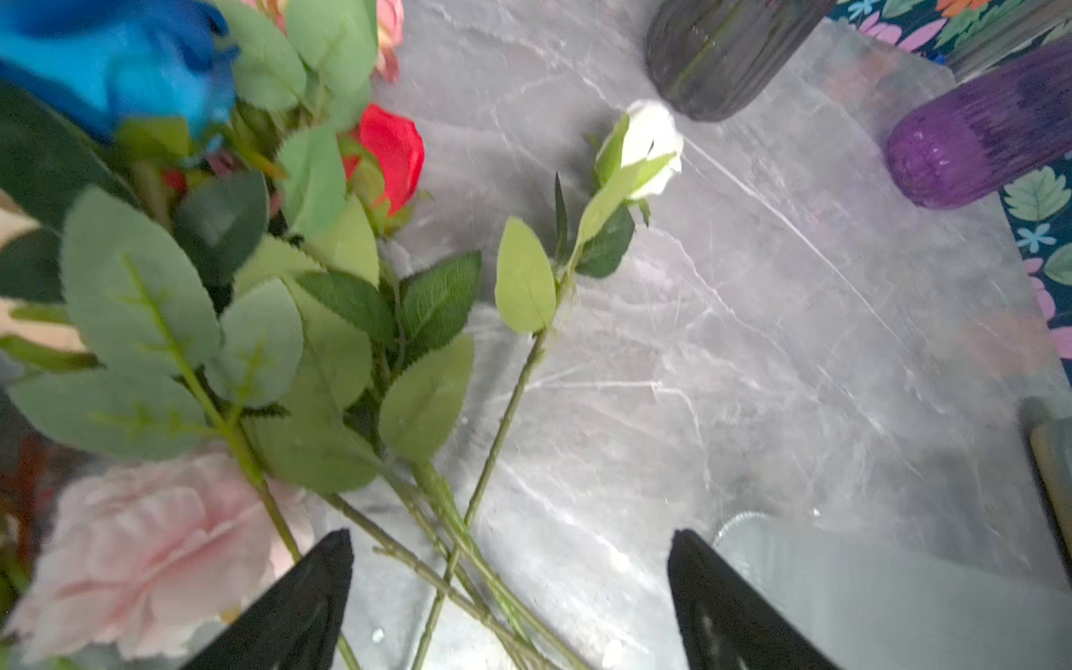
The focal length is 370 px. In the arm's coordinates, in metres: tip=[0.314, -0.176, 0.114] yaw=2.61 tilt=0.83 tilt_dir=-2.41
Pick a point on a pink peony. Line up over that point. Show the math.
Pink peony: pixel (165, 548)
Going straight down, the gripper lands at: (457, 522)
Offset right in the picture ≈ -0.093 m
Offset up in the picture ≈ 0.000 m
Picture right, in the arm's axes = (cos(yaw), sin(yaw)) = (cos(2.61), sin(2.61)) = (-0.862, 0.507)
Picture up, in the arm's axes = (-sin(yaw), cos(yaw)) = (-0.507, -0.862)
Move = offset right × picture right + offset up × picture up = -0.093 × (-0.862, 0.507) + 0.000 × (-0.507, -0.862) = (0.080, -0.047) m
Goal = tip + move = (0.314, -0.176) + (0.080, -0.047) = (0.394, -0.223) m
Length of the move = √(0.080² + (-0.047)²) = 0.093 m
Lined up to begin with (within 0.02 m)? 0.093 ≥ 0.02, so no
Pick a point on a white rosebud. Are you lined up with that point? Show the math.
White rosebud: pixel (653, 138)
Going straight down, the gripper lands at: (457, 522)
Offset right in the picture ≈ 0.105 m
Offset up in the picture ≈ 0.195 m
Picture right, in the arm's axes = (cos(yaw), sin(yaw)) = (cos(2.61), sin(2.61)) = (-0.862, 0.507)
Picture up, in the arm's axes = (-sin(yaw), cos(yaw)) = (-0.507, -0.862)
Move = offset right × picture right + offset up × picture up = 0.105 × (-0.862, 0.507) + 0.195 × (-0.507, -0.862) = (-0.189, -0.115) m
Goal = tip + move = (0.314, -0.176) + (-0.189, -0.115) = (0.125, -0.291) m
Length of the move = √((-0.189)² + (-0.115)²) = 0.221 m
Lined up (within 0.02 m)? 0.221 ≥ 0.02, so no
